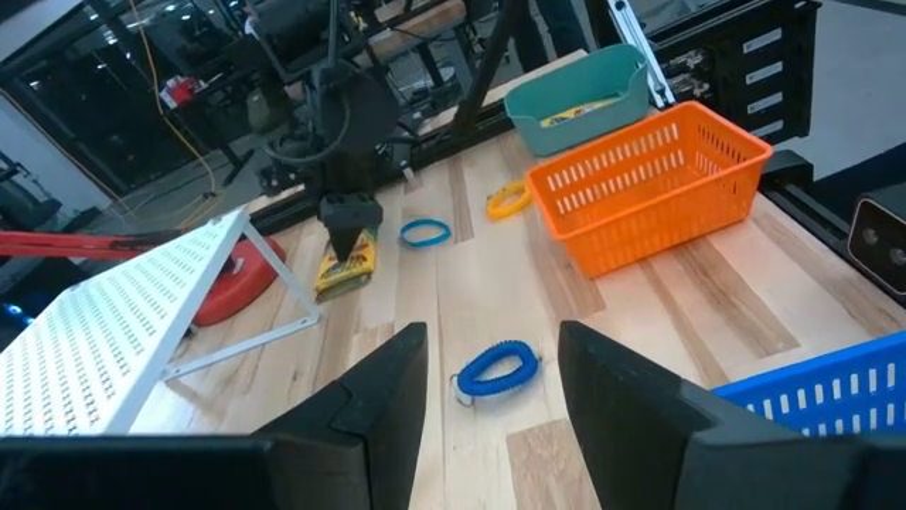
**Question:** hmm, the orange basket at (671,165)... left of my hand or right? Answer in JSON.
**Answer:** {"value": "right"}

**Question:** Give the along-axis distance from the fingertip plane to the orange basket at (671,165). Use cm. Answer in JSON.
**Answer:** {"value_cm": 31.3}

